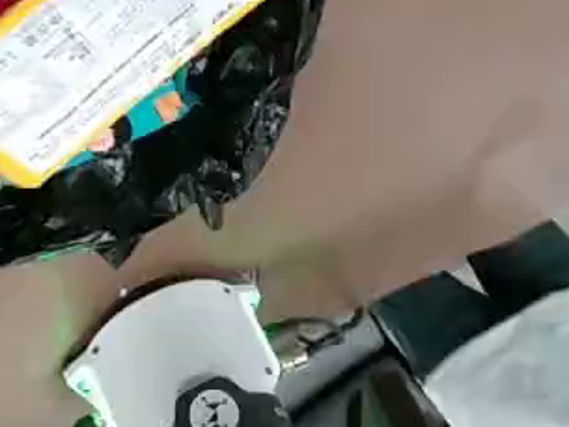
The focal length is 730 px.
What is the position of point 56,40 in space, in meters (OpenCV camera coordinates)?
(-0.085, -0.065, 0.258)

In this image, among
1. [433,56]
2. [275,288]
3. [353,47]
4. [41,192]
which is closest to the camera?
[41,192]

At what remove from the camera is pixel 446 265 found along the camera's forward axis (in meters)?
0.925

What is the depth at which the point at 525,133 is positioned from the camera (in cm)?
75.9

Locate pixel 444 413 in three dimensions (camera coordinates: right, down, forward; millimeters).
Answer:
(236, 297, 1156)

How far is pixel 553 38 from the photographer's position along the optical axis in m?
0.644

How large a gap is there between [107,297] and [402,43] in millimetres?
304

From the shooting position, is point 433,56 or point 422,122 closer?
point 433,56

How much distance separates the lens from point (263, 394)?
24.04 inches

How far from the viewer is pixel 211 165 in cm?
40.5

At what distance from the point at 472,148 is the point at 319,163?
0.646ft

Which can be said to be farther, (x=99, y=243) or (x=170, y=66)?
(x=99, y=243)

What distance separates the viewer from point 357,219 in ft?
2.323

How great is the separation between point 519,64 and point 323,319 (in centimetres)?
33.2

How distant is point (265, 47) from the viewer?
386mm

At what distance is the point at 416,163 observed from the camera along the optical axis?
0.686 m

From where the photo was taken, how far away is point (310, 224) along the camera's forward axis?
26.41 inches

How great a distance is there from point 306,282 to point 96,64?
503mm

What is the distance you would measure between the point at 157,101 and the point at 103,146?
0.038 meters

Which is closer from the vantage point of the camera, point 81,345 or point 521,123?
point 81,345

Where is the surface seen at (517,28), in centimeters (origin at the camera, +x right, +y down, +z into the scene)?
(18.8, -15.1, 60.3)

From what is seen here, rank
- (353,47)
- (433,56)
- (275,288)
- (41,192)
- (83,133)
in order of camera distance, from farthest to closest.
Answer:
(275,288) > (433,56) > (353,47) > (41,192) > (83,133)

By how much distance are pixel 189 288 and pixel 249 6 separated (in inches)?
13.69
